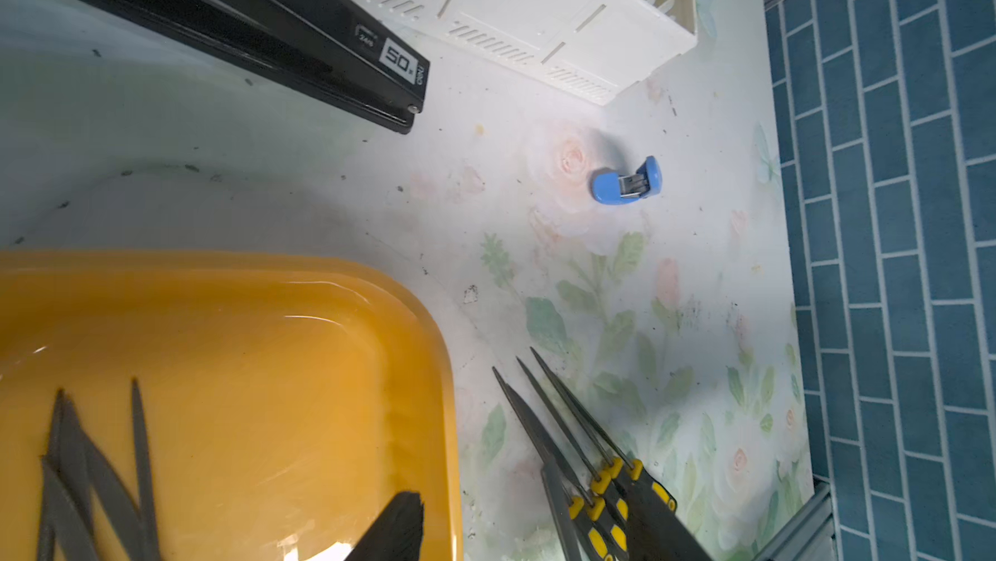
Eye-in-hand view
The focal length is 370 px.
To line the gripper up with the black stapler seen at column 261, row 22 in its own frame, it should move 0.110 metres to the left and 0.108 metres up.
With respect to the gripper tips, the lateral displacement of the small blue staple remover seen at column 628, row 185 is 0.091 metres to the right.
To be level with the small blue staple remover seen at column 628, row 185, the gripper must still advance 0.263 metres.
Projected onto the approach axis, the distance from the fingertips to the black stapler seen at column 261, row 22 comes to 0.125 metres.
